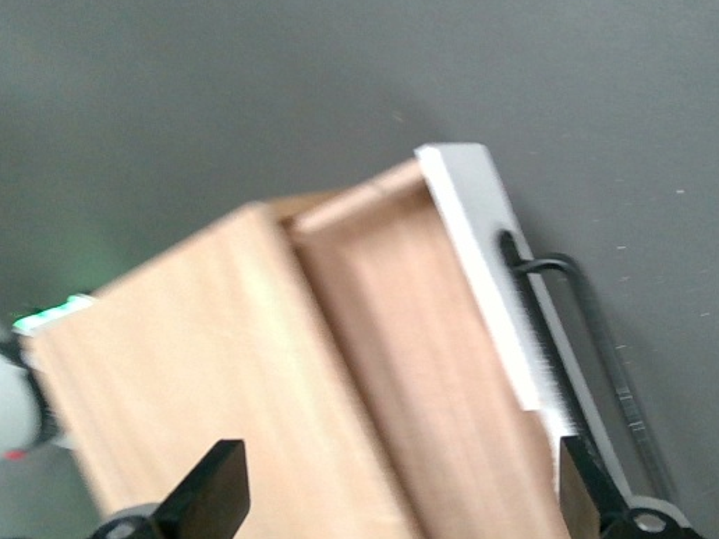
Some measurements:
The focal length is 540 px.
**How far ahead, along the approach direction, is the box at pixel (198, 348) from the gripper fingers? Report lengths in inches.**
In the gripper's forward direction, the gap from the tips to the box at pixel (198, 348) measures 6.5 in.

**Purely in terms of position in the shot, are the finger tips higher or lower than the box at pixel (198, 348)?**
The finger tips are lower in the shot.

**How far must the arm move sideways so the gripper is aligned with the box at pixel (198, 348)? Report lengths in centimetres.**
The arm's lateral step to align the jaws with the box at pixel (198, 348) is 13.7 cm to the left.

